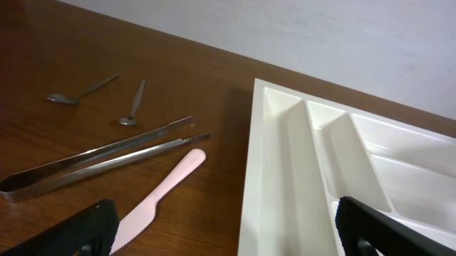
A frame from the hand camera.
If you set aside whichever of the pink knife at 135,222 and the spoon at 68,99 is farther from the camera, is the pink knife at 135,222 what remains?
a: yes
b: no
a: yes

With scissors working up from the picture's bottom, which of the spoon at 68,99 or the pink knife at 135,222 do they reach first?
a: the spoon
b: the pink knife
b: the pink knife

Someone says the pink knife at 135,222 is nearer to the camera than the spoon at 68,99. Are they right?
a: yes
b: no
a: yes

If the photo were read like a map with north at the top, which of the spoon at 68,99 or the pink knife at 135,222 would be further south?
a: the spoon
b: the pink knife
b: the pink knife

